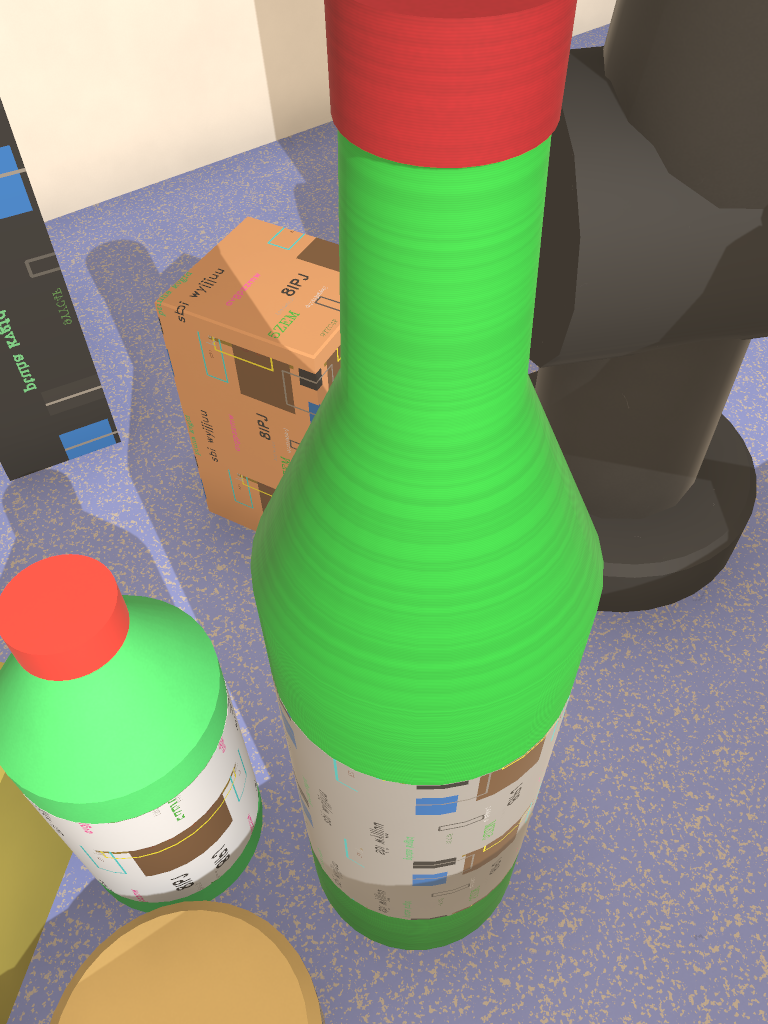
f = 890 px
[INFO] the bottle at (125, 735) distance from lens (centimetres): 23.6
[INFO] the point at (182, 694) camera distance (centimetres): 24.7
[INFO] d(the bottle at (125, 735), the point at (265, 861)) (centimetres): 12.4
